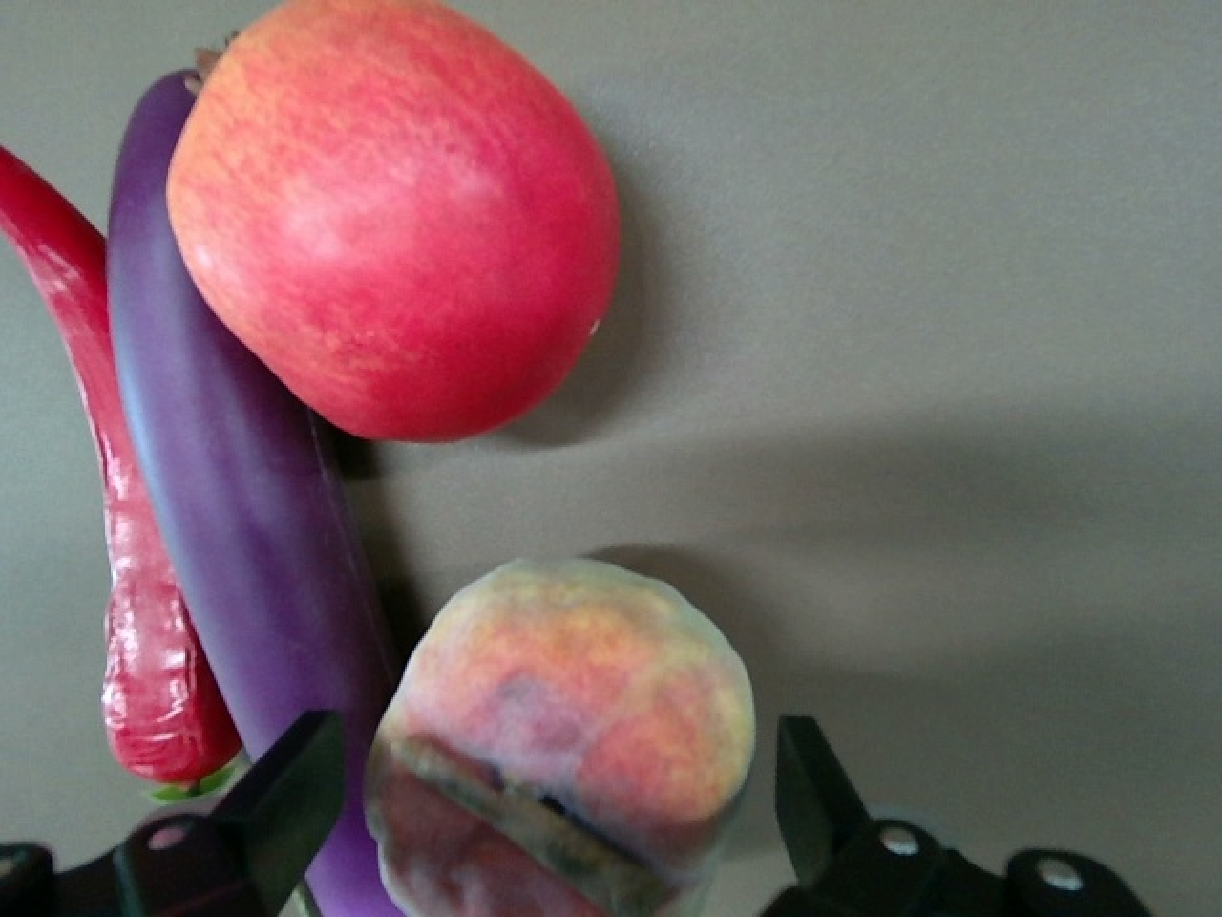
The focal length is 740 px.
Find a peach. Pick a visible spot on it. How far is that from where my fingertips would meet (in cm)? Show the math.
Where the fingertips would meet: at (567, 730), depth ~ 16.4 cm
Peach: at (562, 755), depth ~ 11.9 cm
Ahead = object depth - fingertip depth = 11.9 - 16.4 = -4.5 cm
Right of the fingertips ~ 0.2 cm
Down from the fingertips ~ -1.2 cm
Total distance = sqrt(ahead**2 + right**2 + down**2) = sqrt((-4.5)**2 + 0.2**2 + (-1.2)**2) = 4.7 cm
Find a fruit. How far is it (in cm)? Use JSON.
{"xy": [396, 218], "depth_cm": 10.9}
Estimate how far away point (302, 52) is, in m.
0.107
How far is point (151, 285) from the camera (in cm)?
14.6
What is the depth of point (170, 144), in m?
0.142
